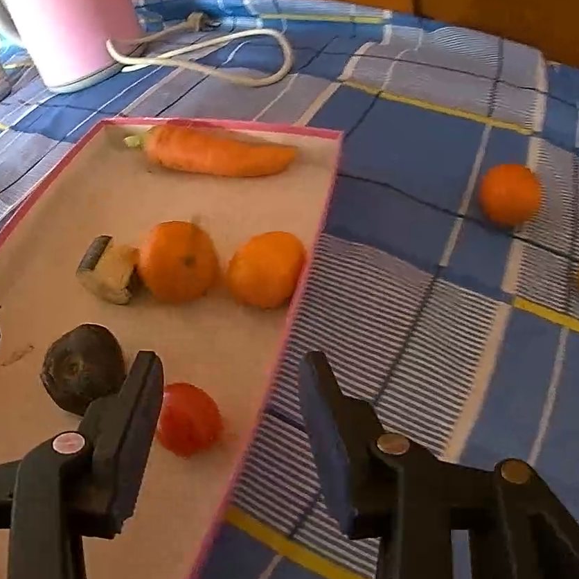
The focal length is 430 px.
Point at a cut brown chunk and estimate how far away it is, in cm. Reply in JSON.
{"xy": [109, 271], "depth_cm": 21.5}
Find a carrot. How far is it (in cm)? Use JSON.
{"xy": [219, 155], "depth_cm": 27.5}
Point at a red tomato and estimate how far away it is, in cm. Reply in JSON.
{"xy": [189, 418], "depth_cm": 15.9}
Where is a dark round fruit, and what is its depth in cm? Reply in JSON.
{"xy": [84, 370], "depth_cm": 17.9}
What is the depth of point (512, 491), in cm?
5.7
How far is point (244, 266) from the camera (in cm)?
19.9
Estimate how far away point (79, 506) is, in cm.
6.4
